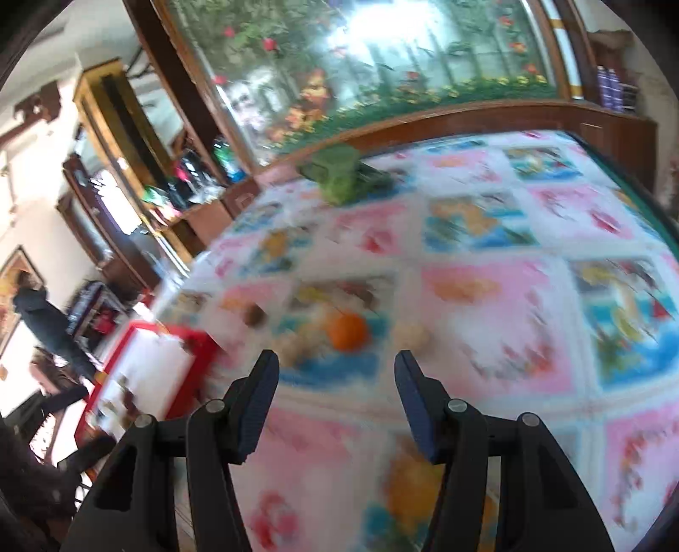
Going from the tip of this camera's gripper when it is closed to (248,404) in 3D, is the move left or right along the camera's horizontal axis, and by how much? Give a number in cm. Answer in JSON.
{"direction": "left", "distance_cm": 3.0}

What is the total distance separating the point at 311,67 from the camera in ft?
3.063

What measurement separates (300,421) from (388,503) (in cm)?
9.0

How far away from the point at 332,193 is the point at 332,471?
38.2 centimetres

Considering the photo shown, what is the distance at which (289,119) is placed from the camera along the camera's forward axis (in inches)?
45.31

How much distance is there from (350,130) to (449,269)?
1157mm

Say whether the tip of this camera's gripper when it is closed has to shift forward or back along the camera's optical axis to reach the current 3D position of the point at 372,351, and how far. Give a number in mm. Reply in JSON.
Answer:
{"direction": "forward", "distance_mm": 70}

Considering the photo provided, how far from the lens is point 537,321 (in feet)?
0.492

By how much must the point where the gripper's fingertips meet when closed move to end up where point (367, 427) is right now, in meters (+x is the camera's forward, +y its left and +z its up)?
(0.025, -0.019, -0.056)

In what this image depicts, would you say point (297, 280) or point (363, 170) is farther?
point (363, 170)

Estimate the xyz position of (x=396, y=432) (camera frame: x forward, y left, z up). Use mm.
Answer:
(144, -38, -92)

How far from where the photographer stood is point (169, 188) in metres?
1.409

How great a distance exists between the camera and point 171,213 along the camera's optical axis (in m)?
1.619

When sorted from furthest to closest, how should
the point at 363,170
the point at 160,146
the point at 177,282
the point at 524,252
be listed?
the point at 177,282 > the point at 160,146 > the point at 363,170 > the point at 524,252

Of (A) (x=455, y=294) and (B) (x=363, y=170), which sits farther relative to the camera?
(B) (x=363, y=170)

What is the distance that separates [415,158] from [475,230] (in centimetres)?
27.6

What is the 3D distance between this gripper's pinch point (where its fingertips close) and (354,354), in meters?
0.077

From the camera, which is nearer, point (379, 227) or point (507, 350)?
point (507, 350)

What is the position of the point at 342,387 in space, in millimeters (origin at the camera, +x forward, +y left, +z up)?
(186, -4, -75)

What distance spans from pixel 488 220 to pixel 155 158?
7.842 feet

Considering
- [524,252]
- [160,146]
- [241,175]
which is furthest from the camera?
[160,146]

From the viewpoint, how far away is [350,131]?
110.5 cm

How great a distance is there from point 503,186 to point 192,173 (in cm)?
191.7

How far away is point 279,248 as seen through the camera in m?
0.399

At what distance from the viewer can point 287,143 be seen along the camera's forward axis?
1256mm

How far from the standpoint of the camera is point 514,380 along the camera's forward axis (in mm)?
132

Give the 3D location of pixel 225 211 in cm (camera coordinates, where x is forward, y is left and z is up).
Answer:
(142.7, 66.4, 45.6)
